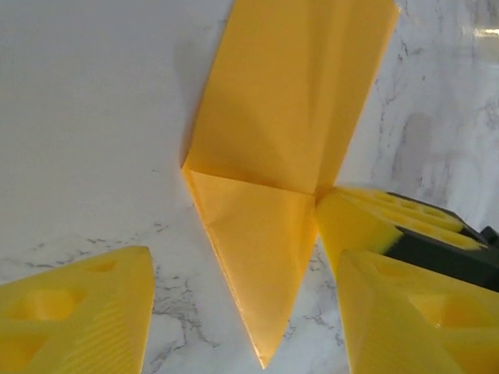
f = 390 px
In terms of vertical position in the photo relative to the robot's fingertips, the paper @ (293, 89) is further up.
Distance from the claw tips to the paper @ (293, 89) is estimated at 8.7cm.
